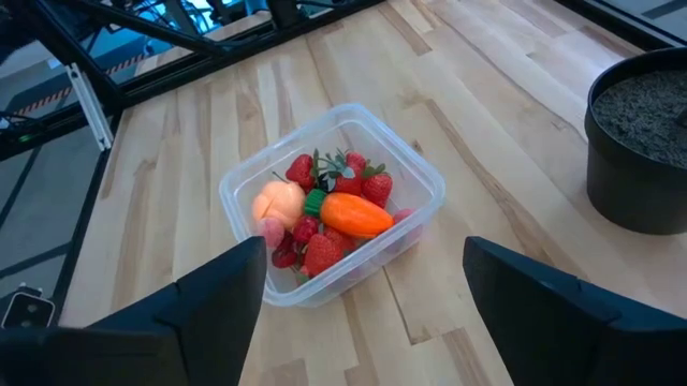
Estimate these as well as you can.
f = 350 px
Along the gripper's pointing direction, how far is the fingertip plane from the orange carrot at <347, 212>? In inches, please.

7.8 in or so.

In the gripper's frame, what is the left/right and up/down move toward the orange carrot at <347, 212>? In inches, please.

You'd move 0.3 in left and 2.9 in down.

